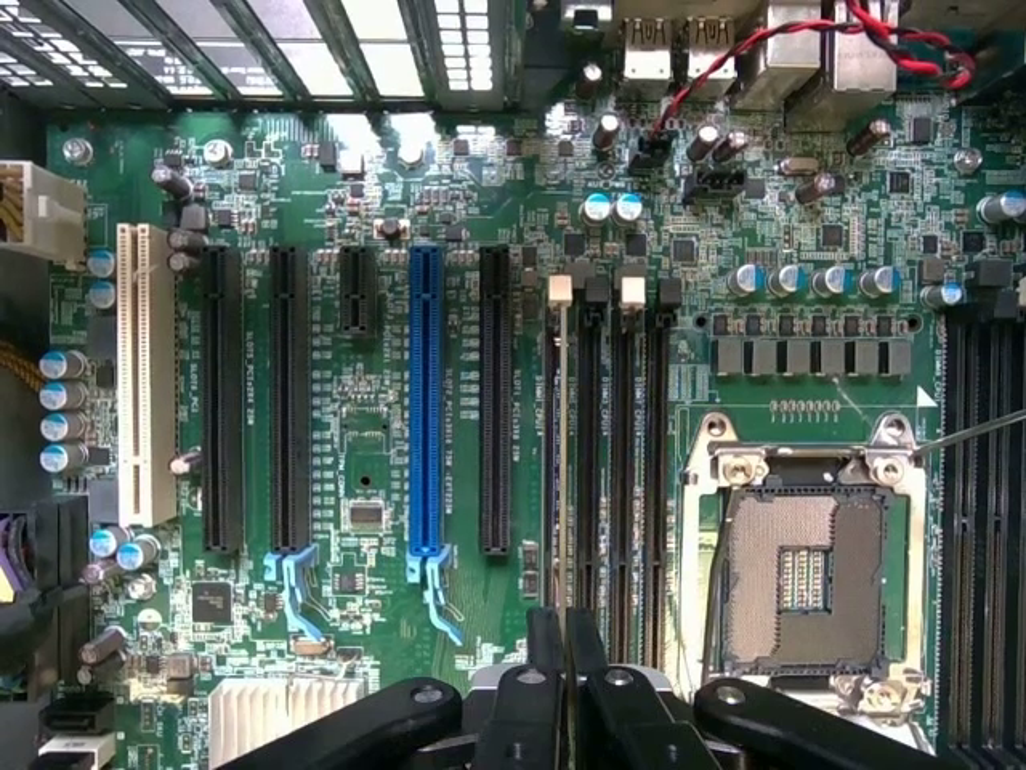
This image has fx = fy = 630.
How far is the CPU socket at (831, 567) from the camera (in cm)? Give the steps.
Physical span ≈ 8.0 cm
Edge pixels: (674, 567), (925, 567)
Apparent span = 925 − 674 = 251 px
Depth = focal length × physical span ÷ apparent span = 630 × 8.0 ÷ 251 = 20.1 cm
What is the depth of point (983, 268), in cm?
18.8
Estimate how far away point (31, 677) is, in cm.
16.9
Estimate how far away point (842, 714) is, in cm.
19.1
